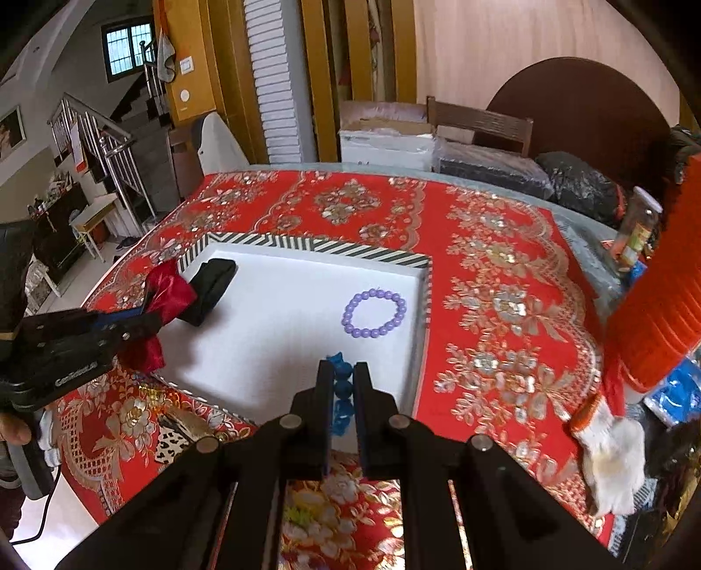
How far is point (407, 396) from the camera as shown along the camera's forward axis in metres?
0.22

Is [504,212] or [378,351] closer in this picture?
[378,351]

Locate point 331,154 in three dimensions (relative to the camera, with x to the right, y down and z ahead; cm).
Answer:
(-3.3, -64.9, 107.7)

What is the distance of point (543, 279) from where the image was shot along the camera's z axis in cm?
30.9

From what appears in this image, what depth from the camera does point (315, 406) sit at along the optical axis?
0.09m

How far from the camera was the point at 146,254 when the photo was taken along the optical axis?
43.2cm

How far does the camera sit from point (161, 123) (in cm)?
234.7

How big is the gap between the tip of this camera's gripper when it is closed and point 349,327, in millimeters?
148

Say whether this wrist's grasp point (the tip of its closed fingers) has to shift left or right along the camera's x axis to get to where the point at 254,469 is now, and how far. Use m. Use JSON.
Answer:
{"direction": "left", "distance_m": 0.022}

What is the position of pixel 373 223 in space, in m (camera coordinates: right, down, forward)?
(0.056, -0.122, 0.417)

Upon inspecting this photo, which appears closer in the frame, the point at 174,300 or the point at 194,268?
the point at 174,300

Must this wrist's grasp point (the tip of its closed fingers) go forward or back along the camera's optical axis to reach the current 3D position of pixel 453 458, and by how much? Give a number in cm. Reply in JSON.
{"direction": "back", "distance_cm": 6.7}

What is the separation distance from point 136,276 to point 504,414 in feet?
1.90

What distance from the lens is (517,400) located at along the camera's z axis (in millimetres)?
207

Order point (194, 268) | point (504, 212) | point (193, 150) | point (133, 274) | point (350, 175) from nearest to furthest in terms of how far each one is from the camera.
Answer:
point (194, 268) → point (133, 274) → point (504, 212) → point (350, 175) → point (193, 150)

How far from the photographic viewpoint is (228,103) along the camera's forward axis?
2.957 feet

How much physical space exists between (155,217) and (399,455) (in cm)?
258.7

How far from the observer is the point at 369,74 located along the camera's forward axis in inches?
29.67

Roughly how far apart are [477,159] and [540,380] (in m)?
0.60

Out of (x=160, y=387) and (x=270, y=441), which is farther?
(x=160, y=387)

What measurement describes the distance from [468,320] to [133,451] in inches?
15.78

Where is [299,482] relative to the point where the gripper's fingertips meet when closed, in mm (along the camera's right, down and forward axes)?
(-33, 113, 51)

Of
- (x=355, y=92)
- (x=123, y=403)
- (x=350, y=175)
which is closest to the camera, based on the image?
(x=123, y=403)

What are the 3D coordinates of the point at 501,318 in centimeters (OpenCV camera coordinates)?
(19.2, 2.2, 27.4)

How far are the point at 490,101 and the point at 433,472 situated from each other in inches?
48.69

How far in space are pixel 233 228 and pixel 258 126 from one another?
93.1cm

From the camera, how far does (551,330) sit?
9.90 inches
